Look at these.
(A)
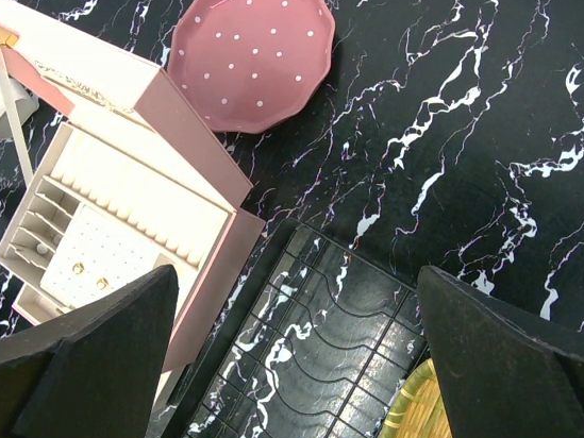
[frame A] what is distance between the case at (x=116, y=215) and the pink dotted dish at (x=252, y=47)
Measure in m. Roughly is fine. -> Approx. 0.24m
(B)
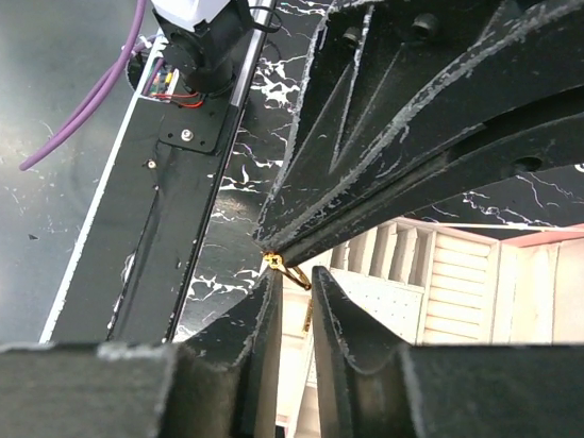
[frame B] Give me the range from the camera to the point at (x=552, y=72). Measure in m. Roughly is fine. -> Approx. 0.08m
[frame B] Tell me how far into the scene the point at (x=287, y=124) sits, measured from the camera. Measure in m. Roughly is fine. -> Approx. 0.52m
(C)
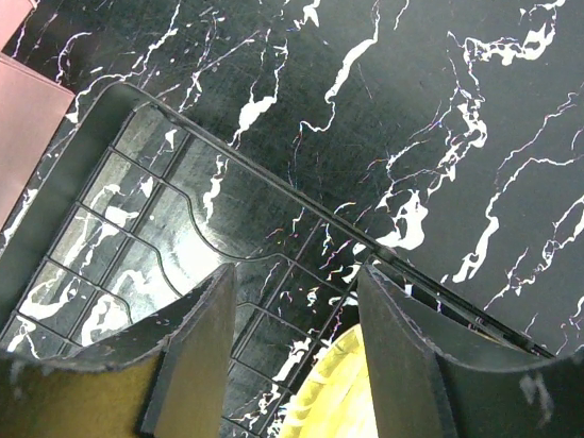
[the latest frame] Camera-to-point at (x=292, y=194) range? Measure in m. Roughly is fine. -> Approx. 0.27m
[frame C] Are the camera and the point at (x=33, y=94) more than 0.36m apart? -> No
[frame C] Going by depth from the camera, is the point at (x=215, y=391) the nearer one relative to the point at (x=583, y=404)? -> No
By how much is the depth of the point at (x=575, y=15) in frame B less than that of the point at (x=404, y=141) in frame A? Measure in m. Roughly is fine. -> 0.35m
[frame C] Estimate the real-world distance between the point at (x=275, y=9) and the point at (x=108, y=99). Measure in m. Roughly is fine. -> Approx. 0.12m
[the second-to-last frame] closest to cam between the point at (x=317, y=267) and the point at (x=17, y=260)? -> The point at (x=317, y=267)
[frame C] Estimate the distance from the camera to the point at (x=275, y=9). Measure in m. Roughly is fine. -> Approx. 0.25m
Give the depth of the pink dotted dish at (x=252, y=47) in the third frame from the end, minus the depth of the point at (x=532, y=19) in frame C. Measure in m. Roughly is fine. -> 0.20m
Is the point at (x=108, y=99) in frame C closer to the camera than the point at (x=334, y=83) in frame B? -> No
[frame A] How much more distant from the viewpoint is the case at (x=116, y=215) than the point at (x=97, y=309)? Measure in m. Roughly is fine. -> Approx. 0.32m
